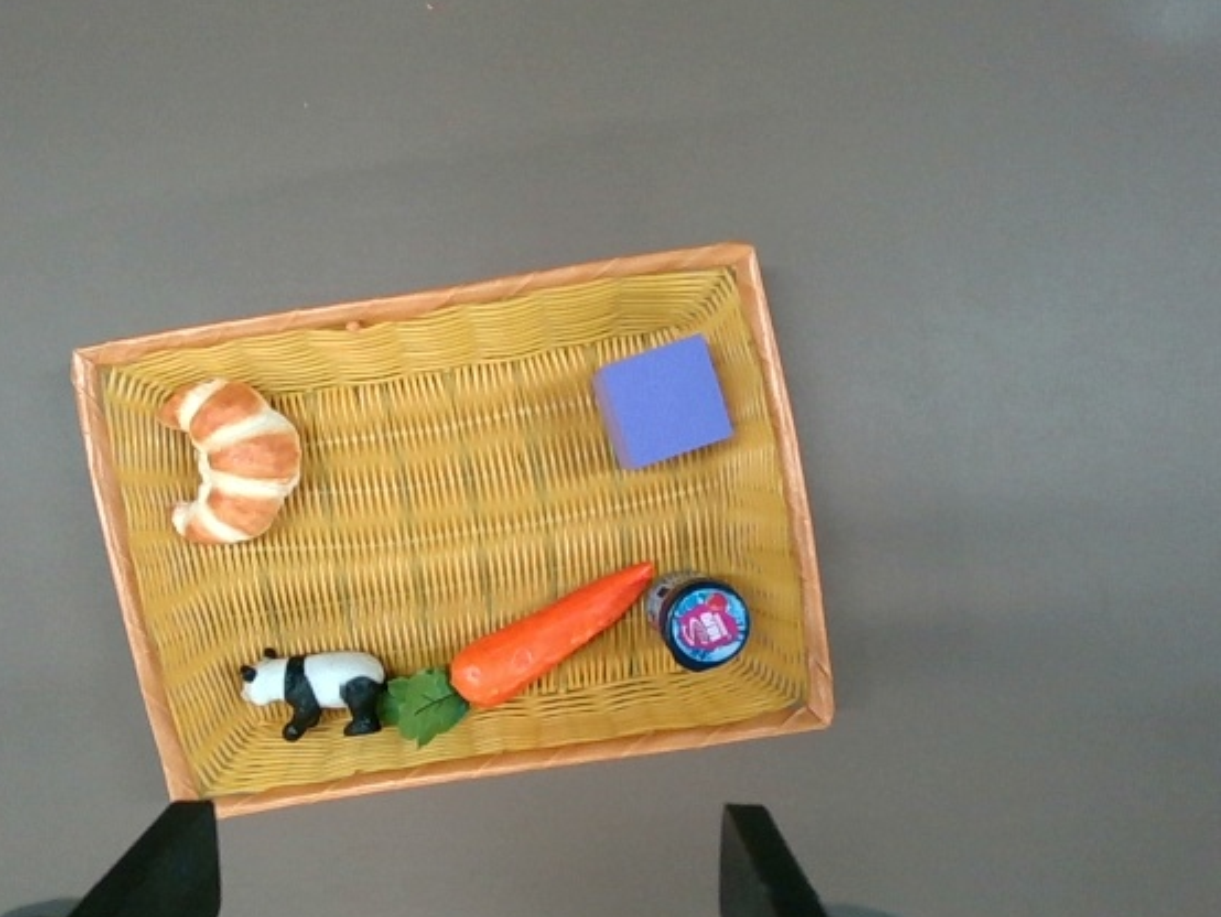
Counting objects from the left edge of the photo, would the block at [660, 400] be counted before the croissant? no
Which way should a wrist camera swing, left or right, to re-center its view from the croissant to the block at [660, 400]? right
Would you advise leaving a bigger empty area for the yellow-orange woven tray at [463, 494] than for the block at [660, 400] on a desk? yes
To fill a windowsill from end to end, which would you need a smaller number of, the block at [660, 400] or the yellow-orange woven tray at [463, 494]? the yellow-orange woven tray
